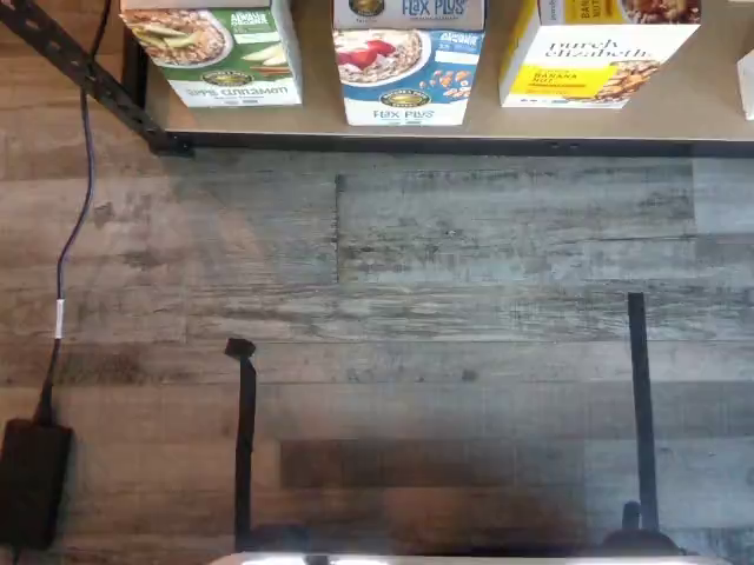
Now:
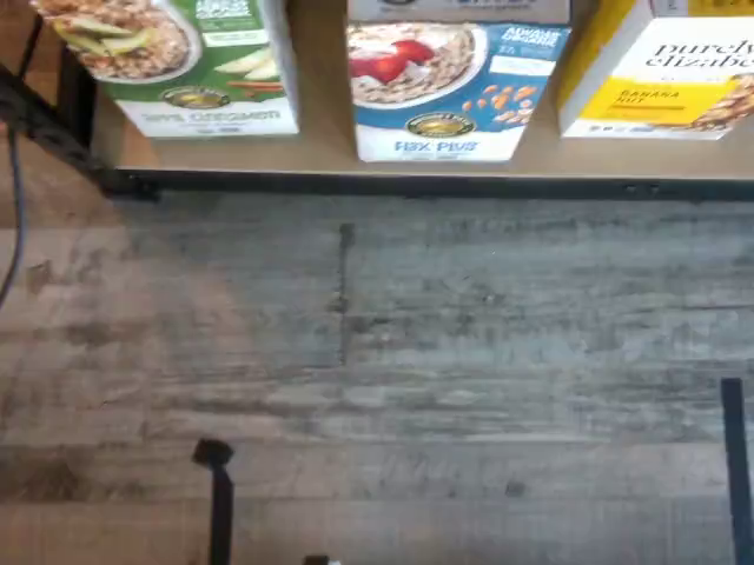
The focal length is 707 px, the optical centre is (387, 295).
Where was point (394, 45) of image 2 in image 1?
[366, 43]
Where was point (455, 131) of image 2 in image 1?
[416, 102]
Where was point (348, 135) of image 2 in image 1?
[338, 105]
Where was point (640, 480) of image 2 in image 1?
[562, 369]
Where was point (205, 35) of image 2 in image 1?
[236, 36]
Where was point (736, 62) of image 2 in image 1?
[609, 54]
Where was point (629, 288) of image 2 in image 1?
[558, 224]
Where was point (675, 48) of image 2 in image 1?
[562, 45]
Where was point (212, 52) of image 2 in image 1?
[240, 47]
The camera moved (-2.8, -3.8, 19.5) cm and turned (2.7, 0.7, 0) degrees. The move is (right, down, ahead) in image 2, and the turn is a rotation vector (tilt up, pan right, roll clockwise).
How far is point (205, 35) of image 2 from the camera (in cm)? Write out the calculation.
In image 1: (236, 36)
Lens distortion: small
With the camera's turn undone = (236, 36) rotated by (-2.7, -0.7, 0) degrees = (229, 73)
Shift in y = 73 − 35 = 38 px
Pixels from centre = 73 − 295 = -222 px
Depth = (focal length × move down − pixels from centre × move ahead) ÷ shift = (707 × (-3.8) − (-222) × 19.5) ÷ 38 = (-2686.6 − (-4329)) ÷ 38 = 1642.4 ÷ 38 = 43.2 cm
